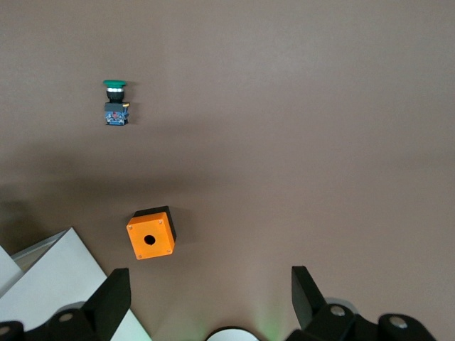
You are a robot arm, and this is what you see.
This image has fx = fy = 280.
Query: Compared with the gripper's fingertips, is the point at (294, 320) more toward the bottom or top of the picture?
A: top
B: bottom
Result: B
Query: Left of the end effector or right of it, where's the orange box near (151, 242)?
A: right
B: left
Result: B
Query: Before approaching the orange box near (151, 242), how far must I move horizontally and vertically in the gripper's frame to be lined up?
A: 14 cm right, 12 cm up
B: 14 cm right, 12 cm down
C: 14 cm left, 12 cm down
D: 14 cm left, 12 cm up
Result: C
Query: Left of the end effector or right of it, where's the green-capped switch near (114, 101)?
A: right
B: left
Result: B
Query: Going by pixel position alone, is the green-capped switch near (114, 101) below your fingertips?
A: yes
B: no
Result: B
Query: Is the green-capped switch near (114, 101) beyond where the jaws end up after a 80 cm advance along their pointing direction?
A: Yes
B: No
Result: B
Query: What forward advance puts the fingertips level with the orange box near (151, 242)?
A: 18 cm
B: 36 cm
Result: B
